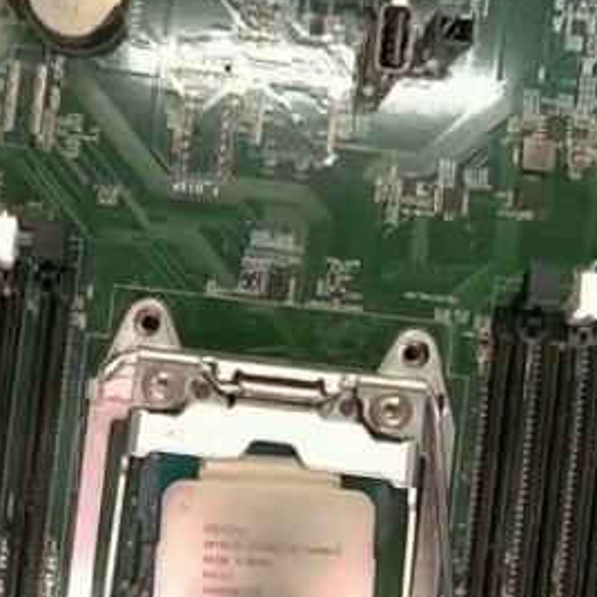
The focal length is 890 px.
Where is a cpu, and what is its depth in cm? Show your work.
Location: (259, 564)
Edges: (157, 557), (374, 580)
Apparent span = √((374 − 157)² + (580 − 557)²) = 218 px
Actual span ≈ 4.3 cm
Distance = focal length × actual span ÷ apparent span = 890 × 4.3 ÷ 218 = 17.6 cm
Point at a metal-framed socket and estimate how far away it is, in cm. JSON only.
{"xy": [103, 531], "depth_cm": 18.0}
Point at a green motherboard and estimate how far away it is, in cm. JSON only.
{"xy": [226, 128], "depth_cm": 18.5}
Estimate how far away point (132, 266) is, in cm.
18.5
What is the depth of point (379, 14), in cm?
17.3
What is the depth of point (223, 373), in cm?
17.9
